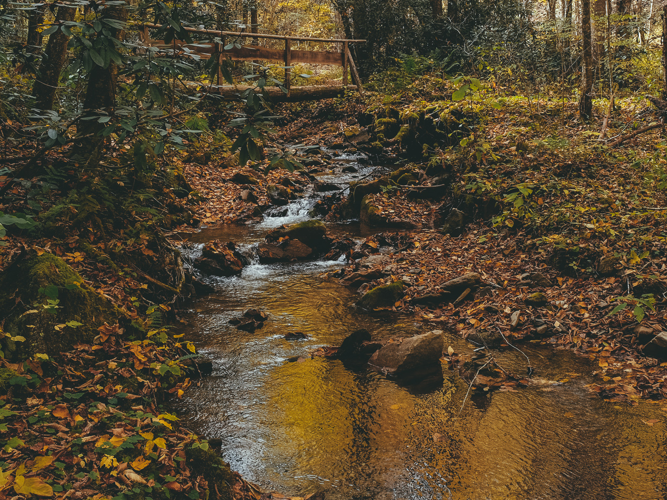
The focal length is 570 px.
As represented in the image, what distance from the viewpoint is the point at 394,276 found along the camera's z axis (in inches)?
300

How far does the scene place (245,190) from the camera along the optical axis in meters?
11.4

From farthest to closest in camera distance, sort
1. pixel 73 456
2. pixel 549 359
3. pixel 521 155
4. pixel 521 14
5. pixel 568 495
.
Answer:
1. pixel 521 14
2. pixel 521 155
3. pixel 549 359
4. pixel 568 495
5. pixel 73 456

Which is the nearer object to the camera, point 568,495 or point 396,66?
point 568,495

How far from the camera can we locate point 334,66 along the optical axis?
19.5 m

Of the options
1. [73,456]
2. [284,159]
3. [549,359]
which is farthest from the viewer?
[549,359]

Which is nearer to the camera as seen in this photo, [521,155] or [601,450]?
[601,450]

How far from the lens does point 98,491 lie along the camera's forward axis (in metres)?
2.86

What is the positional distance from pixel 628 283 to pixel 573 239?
107 cm

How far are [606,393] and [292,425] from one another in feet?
8.72

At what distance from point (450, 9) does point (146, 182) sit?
13133 millimetres

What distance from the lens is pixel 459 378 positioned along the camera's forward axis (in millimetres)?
5324

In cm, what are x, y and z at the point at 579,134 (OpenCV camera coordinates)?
(423, -200, 958)

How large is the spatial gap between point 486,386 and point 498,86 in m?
9.85

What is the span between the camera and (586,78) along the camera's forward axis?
9798 mm

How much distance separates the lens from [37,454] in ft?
9.80

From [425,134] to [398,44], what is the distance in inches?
268

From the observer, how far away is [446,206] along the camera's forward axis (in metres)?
9.51

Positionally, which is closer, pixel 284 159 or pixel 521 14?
pixel 284 159

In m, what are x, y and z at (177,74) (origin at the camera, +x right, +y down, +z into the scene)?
(-1.42, -1.60, 5.03)

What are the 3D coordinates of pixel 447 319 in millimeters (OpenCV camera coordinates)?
(1304, 784, 6542)

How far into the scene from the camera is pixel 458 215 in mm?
8729

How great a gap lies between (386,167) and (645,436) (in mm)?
9000
